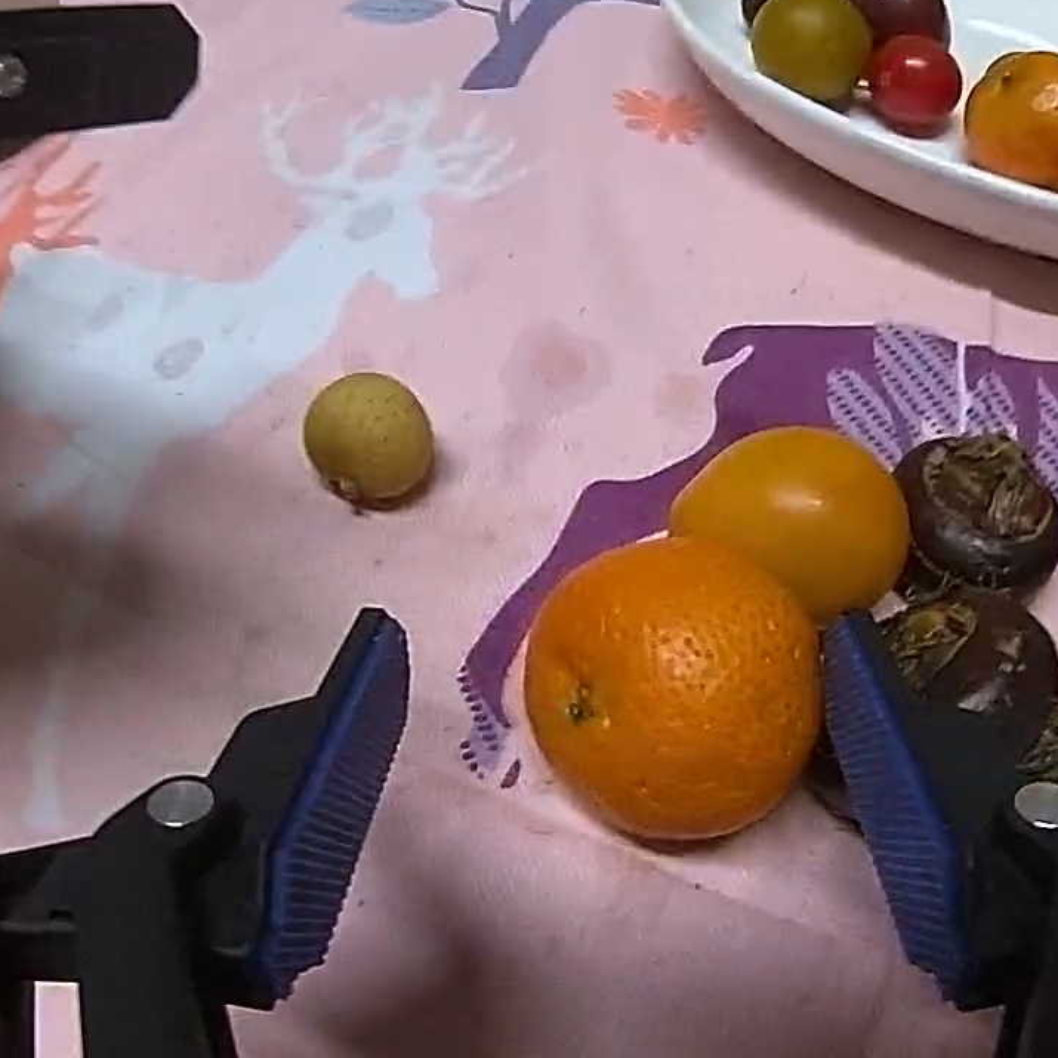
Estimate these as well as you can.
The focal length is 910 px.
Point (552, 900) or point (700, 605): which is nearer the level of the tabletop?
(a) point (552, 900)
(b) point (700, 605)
a

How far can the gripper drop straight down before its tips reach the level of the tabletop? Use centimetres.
2.5 cm

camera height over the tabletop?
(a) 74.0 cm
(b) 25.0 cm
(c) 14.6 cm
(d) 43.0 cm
c

